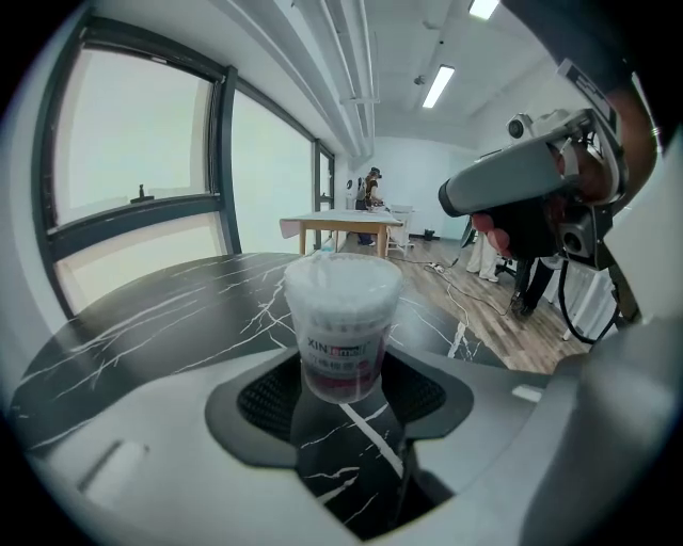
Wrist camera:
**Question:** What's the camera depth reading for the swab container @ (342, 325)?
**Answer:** 0.07 m.

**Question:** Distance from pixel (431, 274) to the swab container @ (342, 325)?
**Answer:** 2.29 m.

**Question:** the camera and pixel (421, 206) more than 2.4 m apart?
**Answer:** Yes.

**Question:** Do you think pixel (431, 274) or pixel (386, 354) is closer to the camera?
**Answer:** Pixel (386, 354).

